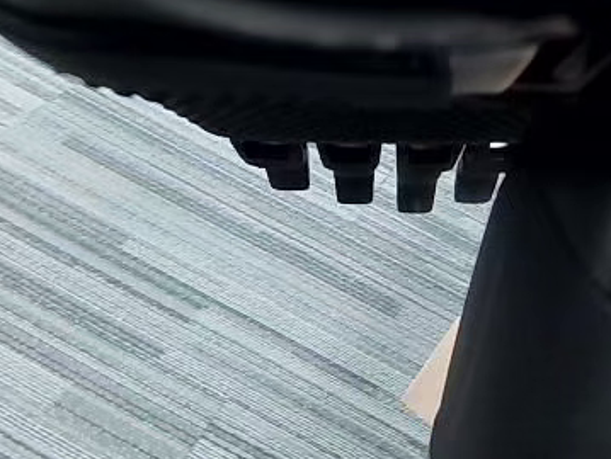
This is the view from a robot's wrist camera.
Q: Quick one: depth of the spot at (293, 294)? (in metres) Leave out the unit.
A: 0.68
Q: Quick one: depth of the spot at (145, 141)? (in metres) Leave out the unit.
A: 0.81
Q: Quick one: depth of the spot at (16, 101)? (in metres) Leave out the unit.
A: 0.83
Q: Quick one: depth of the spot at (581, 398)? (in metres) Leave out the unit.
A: 0.04
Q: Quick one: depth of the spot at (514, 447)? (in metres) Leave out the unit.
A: 0.05
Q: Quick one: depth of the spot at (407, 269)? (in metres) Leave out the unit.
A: 0.73
